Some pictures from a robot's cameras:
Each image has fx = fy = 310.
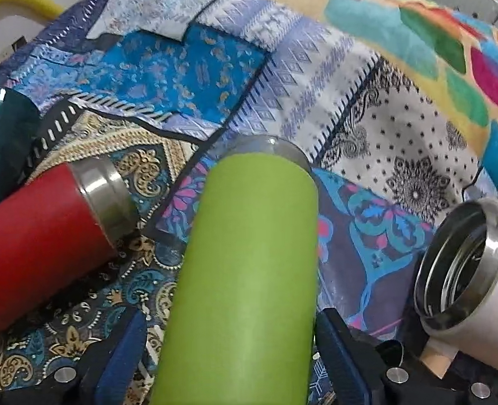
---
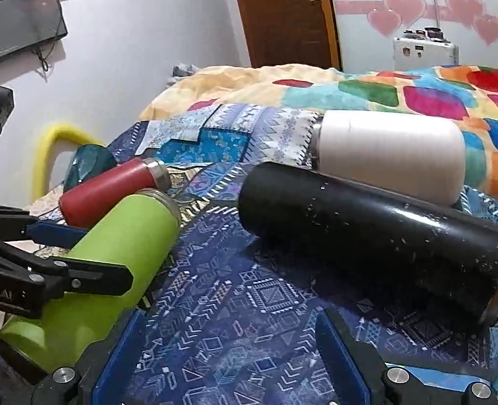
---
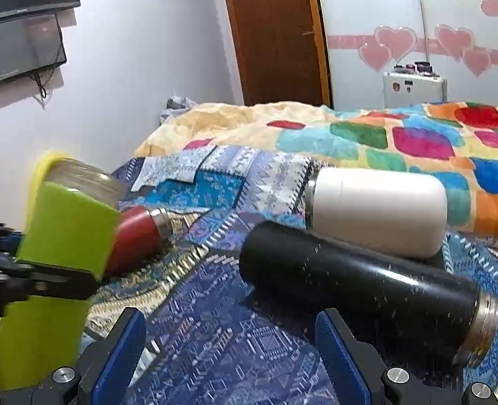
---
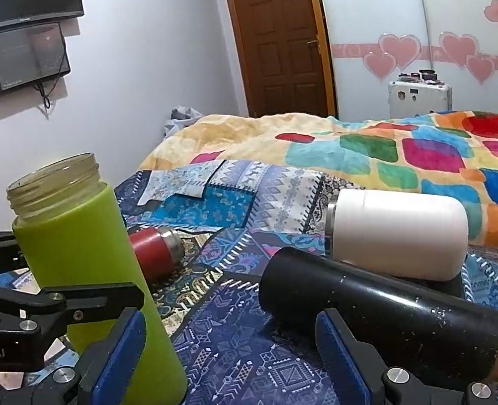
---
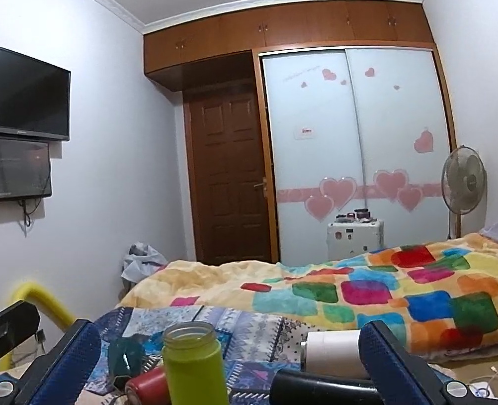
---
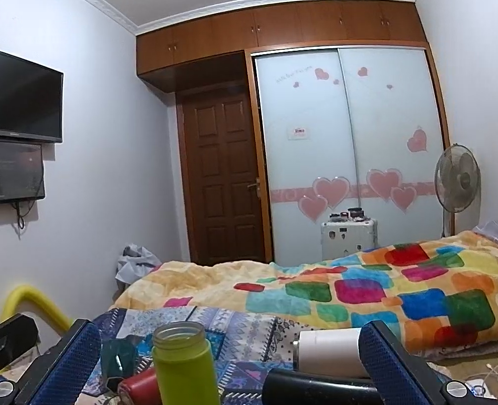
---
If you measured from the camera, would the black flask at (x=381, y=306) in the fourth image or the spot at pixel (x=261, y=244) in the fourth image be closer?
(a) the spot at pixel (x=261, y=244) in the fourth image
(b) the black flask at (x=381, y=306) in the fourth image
(b)
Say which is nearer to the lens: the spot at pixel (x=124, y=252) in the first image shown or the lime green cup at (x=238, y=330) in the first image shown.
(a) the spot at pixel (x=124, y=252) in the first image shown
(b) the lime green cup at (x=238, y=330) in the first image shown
(b)
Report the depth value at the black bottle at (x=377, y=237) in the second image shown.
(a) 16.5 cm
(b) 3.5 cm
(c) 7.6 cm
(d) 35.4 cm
(a)
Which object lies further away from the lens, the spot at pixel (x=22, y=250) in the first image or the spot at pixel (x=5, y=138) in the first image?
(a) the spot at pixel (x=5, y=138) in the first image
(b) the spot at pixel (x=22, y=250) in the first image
(a)
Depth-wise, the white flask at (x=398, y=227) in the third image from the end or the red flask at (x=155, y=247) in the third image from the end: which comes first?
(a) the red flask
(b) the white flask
(b)
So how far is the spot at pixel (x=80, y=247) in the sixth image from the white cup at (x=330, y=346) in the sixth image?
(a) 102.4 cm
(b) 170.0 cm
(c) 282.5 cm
(b)
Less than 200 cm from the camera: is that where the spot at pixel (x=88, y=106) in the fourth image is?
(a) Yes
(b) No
(a)
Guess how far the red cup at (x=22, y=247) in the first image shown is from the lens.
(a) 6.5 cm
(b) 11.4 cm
(b)
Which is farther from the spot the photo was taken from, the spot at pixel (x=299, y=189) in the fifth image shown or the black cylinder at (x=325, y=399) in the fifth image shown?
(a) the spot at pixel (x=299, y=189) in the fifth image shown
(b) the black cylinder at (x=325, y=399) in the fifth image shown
(a)
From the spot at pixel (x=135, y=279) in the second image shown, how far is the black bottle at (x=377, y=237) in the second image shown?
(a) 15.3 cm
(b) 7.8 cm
(a)
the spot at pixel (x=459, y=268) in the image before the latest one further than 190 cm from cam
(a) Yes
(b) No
(b)
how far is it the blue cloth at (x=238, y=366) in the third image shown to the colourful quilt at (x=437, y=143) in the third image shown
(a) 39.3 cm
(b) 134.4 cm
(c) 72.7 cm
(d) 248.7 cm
(c)
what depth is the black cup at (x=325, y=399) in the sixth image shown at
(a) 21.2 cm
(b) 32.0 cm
(b)
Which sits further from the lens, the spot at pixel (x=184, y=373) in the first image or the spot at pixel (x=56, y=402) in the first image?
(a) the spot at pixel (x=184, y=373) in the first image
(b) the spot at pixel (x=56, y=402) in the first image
(a)
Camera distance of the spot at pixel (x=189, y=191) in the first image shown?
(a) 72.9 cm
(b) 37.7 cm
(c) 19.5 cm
(c)
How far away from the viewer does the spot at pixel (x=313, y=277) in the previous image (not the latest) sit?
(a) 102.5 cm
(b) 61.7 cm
(a)
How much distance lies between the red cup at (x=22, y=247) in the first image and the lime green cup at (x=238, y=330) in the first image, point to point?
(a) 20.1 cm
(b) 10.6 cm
(b)
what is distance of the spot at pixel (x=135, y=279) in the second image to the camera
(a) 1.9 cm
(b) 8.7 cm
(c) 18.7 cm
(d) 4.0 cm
(c)
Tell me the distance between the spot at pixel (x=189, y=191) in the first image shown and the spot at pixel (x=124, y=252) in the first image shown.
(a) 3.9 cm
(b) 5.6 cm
(b)
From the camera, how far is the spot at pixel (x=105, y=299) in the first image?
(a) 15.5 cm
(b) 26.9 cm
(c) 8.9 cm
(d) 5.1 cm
(a)
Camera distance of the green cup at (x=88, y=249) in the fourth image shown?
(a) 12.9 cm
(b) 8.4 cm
(a)
